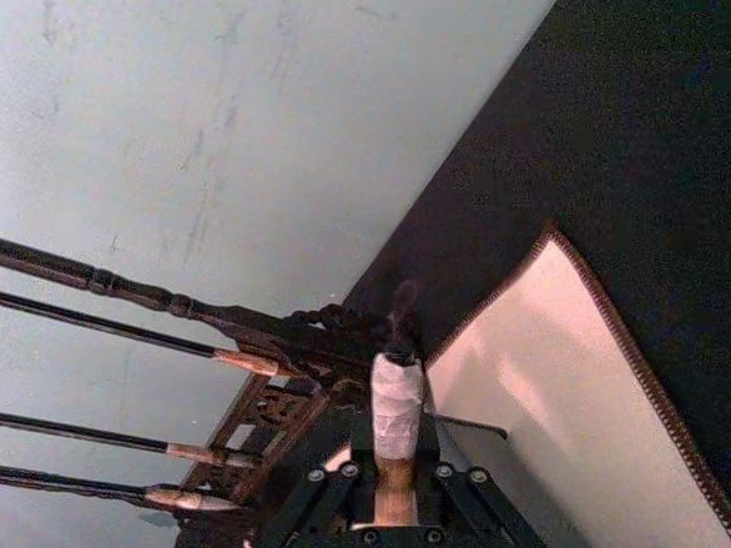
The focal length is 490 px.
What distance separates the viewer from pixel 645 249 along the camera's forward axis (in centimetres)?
20.8

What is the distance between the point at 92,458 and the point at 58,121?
51.9 cm

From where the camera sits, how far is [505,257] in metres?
0.291

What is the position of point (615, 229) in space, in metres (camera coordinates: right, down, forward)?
(0.116, -0.021, 0.225)

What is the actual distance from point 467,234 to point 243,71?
0.629ft

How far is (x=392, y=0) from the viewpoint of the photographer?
0.317 meters

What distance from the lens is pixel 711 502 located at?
0.157 metres

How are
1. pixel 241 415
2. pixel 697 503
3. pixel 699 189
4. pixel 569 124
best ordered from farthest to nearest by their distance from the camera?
pixel 241 415 > pixel 569 124 > pixel 699 189 > pixel 697 503

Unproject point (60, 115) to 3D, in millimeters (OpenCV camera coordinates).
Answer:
(-218, -113, 350)

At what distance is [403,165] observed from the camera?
1.323ft

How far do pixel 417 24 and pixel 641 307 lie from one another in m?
0.237

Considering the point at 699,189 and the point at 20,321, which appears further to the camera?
the point at 20,321

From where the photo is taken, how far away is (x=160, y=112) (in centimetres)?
35.5

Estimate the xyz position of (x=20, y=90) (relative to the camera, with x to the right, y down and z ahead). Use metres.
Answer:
(-0.236, -0.126, 0.335)

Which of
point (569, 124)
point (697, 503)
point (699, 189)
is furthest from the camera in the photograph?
point (569, 124)

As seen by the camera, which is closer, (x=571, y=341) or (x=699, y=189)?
(x=699, y=189)

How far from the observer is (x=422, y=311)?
358 mm

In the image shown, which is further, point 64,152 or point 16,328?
point 16,328

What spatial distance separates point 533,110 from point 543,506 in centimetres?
22.8

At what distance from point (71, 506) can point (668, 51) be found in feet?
3.095

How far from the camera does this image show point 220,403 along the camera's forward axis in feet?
2.028

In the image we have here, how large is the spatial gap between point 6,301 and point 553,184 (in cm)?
28.9

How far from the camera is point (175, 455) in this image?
347 mm
